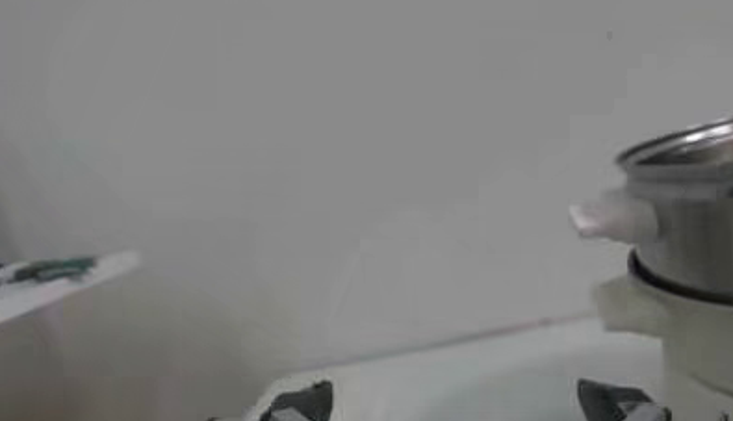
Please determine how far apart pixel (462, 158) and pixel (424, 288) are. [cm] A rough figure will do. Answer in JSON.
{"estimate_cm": 17}

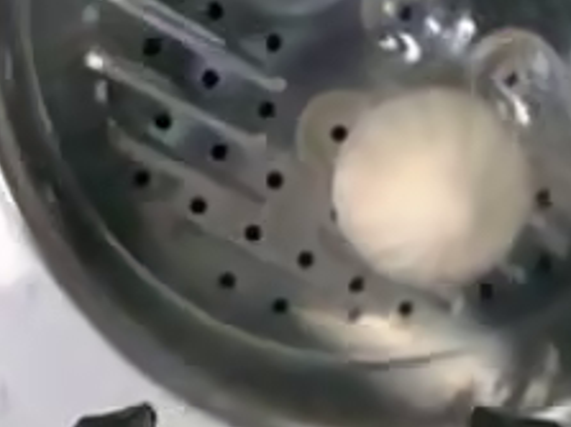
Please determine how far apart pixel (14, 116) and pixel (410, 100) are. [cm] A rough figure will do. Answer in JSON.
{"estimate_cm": 14}

